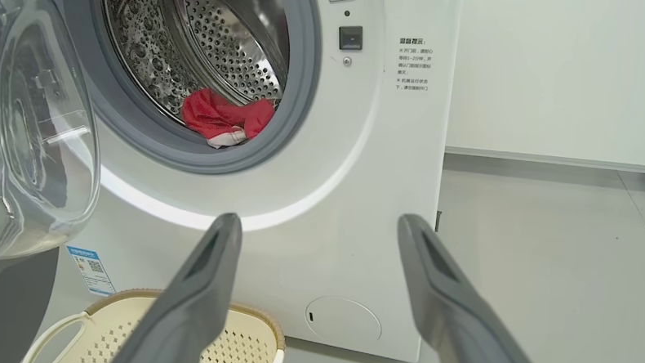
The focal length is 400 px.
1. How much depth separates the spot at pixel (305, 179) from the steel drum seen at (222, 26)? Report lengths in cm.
29.4 centimetres more distance.
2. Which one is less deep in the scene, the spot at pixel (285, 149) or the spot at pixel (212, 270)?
The spot at pixel (212, 270).
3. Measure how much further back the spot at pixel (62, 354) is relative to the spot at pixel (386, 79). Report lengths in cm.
About 9.6 centimetres.
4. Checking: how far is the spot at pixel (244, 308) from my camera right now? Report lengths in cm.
About 48.4 centimetres from the camera.
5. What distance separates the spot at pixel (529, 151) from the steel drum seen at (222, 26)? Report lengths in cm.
Best guess: 72.9 centimetres.
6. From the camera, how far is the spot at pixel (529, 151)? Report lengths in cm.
Roughly 95.1 centimetres.
